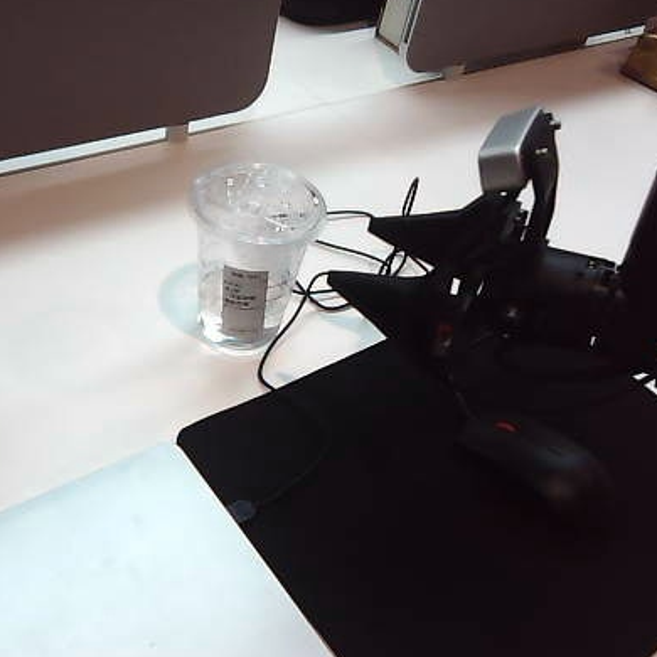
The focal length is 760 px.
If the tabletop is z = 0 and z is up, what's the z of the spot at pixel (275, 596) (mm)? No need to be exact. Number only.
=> 18
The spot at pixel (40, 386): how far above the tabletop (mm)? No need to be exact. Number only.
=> 0
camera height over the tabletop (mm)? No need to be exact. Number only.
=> 420
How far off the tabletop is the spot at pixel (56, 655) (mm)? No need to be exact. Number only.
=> 18
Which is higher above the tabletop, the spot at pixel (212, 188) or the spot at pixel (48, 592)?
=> spot at pixel (212, 188)
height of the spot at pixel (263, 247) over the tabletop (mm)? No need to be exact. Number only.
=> 114
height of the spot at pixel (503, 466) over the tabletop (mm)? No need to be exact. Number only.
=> 18
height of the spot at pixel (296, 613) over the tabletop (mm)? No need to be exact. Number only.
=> 18
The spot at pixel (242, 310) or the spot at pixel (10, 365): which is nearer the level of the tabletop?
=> spot at pixel (10, 365)
